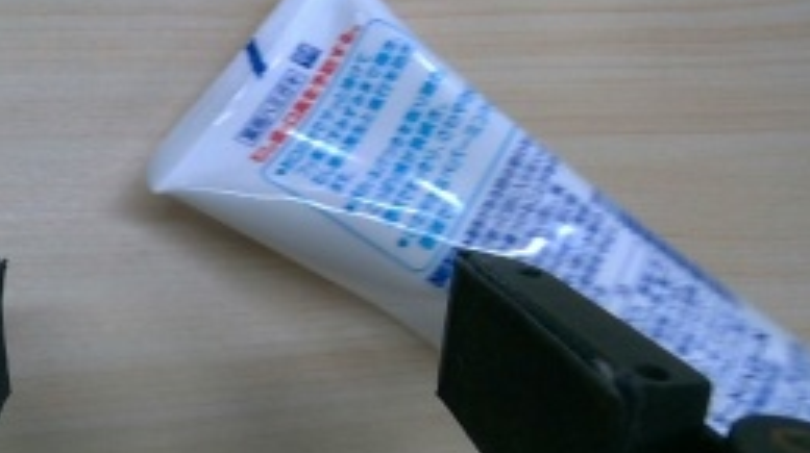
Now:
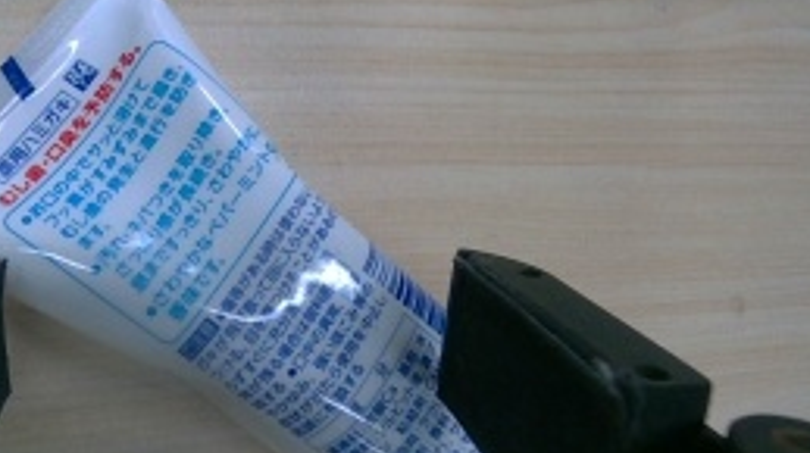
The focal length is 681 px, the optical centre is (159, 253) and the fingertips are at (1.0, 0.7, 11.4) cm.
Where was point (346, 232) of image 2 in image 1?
[567, 171]
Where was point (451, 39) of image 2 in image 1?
[613, 20]
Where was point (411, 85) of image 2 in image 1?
[581, 63]
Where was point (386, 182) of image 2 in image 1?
[569, 152]
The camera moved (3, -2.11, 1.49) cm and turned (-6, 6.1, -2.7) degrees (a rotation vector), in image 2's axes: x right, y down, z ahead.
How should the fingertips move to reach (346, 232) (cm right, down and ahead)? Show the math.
Same point in image 1: (567, 171)
Lens distortion: small
With the camera's turn undone = (567, 171) rotated by (6, -6.1, 2.7) degrees = (484, 121)
Disparity in x = 484 - 346 = 138 px
Pixels from centre = 484 - 159 = 325 px
Depth = (focal length * move right - pixels from centre * move ahead) / disparity = (681 * 3 - 325 * 1.49) / 138 = (2043 - 484.25) / 138 = 1558.75 / 138 = 11.3 cm
Right of the camera = (x - centre x) * depth / focal length = (346 - 159) * 11.3 / 681 = 3.1 cm
Down from the camera = (y - centre y) * depth / focal length = (232 - 253) * 11.3 / 681 = -0.3 cm
From the fingertips = (right, down, depth) - fingertips = (3.1, -0.3, 11.3) - (1.0, 0.7, 11.4) = (2.1, -1.0, -0.1) cm
Would the fingertips close on that exact spot? maybe
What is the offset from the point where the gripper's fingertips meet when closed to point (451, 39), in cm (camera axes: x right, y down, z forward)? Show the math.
Same point in image 1: (613, 20)
Lens distortion: small
With the camera's turn undone = (613, 20) rotated by (6, -6.1, 2.7) degrees = (542, -25)
Disparity in x = 542 - 451 = 91 px
Pixels from centre = 542 - 159 = 383 px
Depth = (focal length * move right - pixels from centre * move ahead) / disparity = (681 * 3 - 383 * 1.49) / 91 = (2043 - 570.67) / 91 = 1472.33 / 91 = 16.2 cm
Right of the camera = (x - centre x) * depth / focal length = (451 - 159) * 16.2 / 681 = 6.9 cm
Down from the camera = (y - centre y) * depth / focal length = (39 - 253) * 16.2 / 681 = -5.1 cm
From the fingertips = (right, down, depth) - fingertips = (6.9, -5.1, 16.2) - (1.0, 0.7, 11.4) = (5.9, -5.8, 4.8) cm
Would the fingertips close on that exact spot? no
